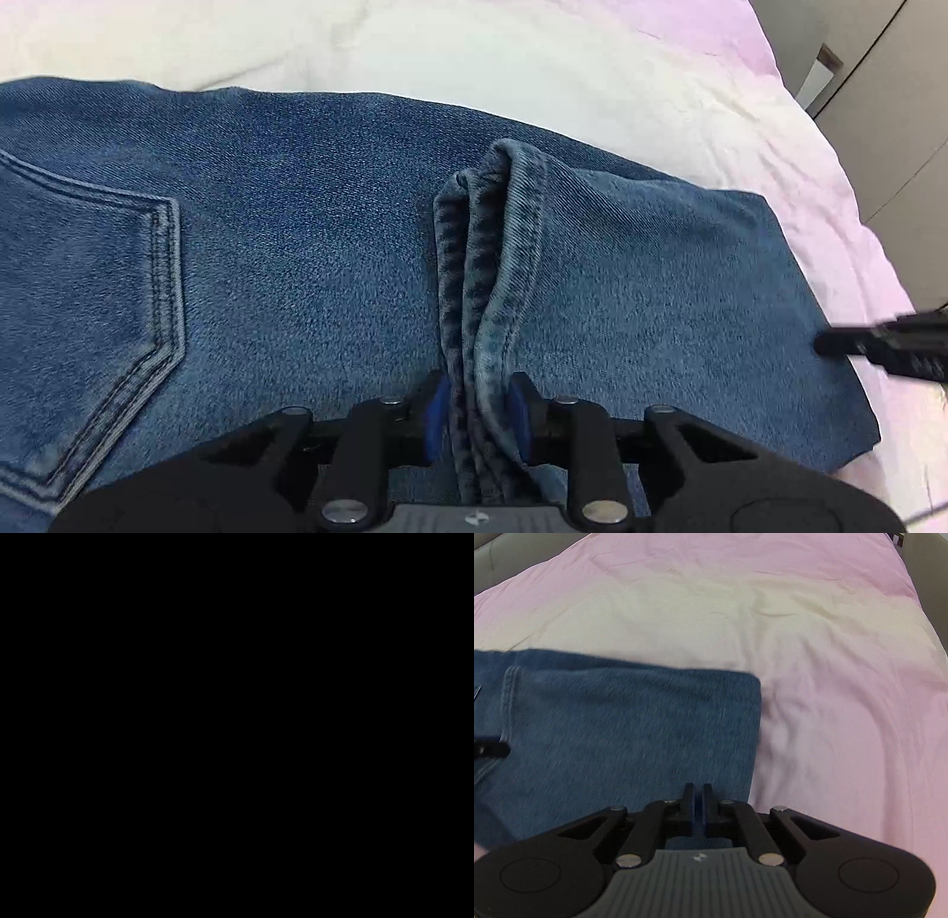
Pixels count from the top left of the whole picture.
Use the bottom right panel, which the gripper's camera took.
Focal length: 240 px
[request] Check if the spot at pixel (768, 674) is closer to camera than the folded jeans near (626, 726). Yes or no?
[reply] no
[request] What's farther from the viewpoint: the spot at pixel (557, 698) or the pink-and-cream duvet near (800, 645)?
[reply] That would be the pink-and-cream duvet near (800, 645).
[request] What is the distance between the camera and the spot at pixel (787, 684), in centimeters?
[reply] 21 centimeters.
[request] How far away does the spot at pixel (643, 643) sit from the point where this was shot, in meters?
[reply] 0.24 meters, roughly.
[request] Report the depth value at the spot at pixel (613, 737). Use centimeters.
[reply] 16 centimeters.
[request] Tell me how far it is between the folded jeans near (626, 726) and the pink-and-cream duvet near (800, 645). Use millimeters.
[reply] roughly 194 millimeters
